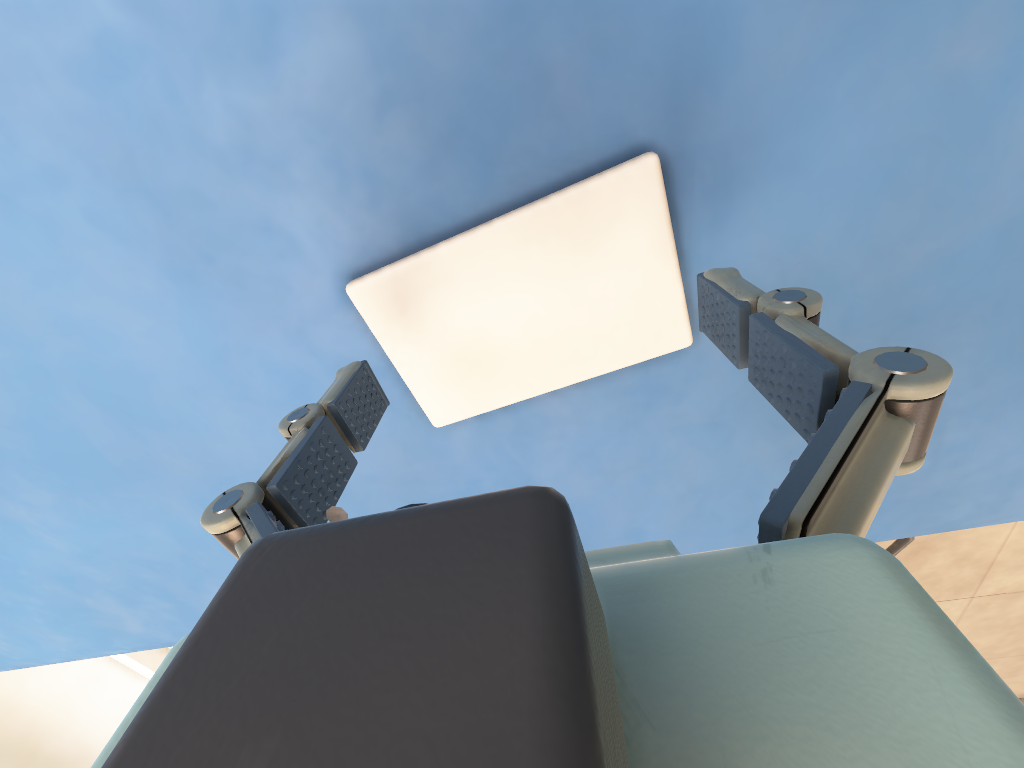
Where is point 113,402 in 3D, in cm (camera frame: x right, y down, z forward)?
(-25.2, 1.2, 25.7)

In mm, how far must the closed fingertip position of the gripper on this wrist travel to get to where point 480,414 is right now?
97

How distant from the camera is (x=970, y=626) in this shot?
5.751ft

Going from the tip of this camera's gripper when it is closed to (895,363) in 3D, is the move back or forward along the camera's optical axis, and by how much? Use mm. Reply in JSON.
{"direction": "back", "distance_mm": 86}

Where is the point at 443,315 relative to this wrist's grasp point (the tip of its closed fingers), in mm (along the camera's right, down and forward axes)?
(-42, -19, 39)

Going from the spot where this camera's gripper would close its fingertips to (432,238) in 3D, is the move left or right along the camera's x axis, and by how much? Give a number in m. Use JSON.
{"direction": "left", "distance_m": 0.046}

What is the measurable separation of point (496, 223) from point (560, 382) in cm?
9.3

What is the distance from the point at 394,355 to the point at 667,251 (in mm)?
150

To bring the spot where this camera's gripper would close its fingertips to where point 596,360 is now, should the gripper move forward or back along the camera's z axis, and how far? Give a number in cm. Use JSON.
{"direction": "forward", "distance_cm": 5.2}

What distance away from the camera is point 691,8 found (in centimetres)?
15.2

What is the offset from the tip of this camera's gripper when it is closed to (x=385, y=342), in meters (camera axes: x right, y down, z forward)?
(-0.075, -0.006, 0.048)

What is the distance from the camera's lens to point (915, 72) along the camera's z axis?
162 mm

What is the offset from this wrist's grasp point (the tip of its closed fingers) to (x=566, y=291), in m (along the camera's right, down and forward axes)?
(0.021, -0.030, 0.031)

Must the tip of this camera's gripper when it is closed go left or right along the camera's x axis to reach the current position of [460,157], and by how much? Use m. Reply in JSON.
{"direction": "left", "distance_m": 0.029}

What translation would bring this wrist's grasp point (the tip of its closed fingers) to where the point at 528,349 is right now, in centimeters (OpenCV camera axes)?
(0.2, -0.2, 4.9)

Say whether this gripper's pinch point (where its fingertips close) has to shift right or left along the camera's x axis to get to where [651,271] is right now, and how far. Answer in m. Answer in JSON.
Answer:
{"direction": "right", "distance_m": 0.061}

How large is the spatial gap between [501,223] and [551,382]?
9.1 cm

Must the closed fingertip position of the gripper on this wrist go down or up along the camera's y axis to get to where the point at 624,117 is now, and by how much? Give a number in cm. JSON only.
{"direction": "up", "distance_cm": 9.6}

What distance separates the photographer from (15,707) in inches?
58.99

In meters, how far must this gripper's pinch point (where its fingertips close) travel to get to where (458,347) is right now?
0.061
